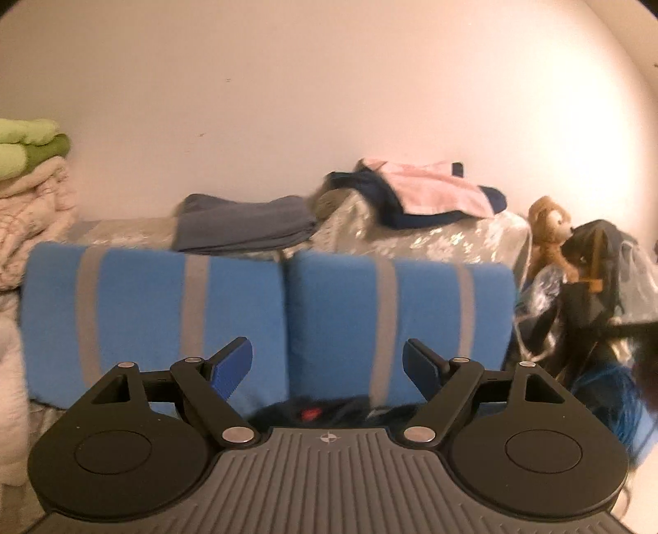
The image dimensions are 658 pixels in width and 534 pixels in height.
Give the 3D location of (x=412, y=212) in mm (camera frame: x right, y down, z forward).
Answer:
(174, -132, 616)

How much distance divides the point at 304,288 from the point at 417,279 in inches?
9.22

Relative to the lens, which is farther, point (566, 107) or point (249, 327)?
point (566, 107)

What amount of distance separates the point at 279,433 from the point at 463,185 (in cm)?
75.8

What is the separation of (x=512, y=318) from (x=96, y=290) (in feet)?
2.966

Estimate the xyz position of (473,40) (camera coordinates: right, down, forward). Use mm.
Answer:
(436, -718, 639)

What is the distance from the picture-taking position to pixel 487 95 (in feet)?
2.378

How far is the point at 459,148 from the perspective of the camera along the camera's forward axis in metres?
0.784

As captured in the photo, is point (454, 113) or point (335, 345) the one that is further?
point (454, 113)

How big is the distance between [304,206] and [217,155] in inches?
10.00

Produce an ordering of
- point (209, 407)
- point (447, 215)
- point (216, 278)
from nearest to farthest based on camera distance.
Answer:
point (209, 407) < point (216, 278) < point (447, 215)

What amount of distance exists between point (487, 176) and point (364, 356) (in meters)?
0.685

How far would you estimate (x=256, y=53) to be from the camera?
22.88 inches

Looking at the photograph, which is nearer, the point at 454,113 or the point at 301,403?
the point at 301,403

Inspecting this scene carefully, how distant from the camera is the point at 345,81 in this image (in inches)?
25.91

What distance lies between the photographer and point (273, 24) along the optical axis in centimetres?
54.9

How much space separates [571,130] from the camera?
819 millimetres

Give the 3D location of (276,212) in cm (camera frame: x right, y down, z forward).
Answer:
(-11.5, -13.8, 65.3)

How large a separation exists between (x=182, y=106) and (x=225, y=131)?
0.133 m

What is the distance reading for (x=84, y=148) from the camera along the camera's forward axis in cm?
53.6

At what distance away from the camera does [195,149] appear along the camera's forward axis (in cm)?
64.7

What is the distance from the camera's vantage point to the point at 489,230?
0.729 meters

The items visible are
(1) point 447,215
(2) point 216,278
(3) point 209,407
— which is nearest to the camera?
(3) point 209,407
